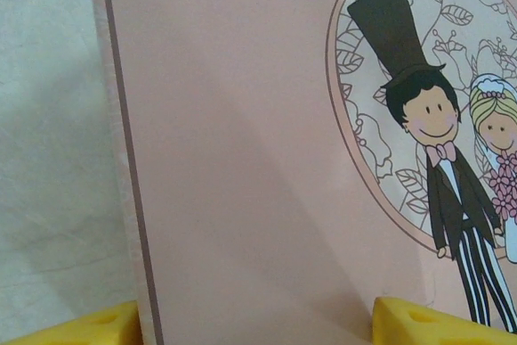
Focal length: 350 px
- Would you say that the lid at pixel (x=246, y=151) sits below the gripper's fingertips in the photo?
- No.
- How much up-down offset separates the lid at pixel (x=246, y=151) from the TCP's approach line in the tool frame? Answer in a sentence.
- I'd say 0.042 meters up.
